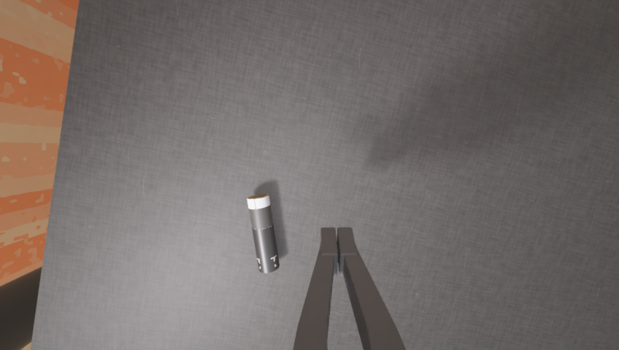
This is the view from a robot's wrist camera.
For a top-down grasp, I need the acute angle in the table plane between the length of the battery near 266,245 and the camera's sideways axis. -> Approximately 83°.
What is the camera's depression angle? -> Approximately 82°.
